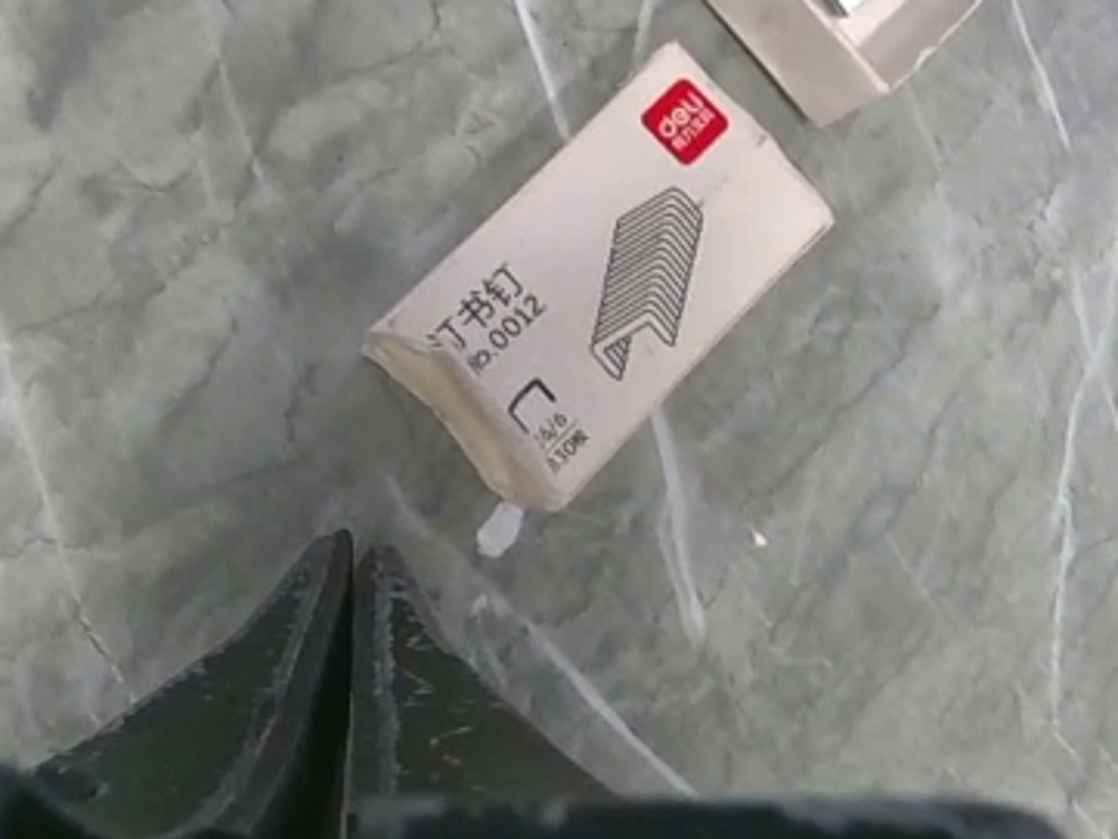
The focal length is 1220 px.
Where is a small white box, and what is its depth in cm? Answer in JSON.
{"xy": [586, 295], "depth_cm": 14.4}
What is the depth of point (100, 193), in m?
0.146
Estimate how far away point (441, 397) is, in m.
0.148
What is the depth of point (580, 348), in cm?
14.3
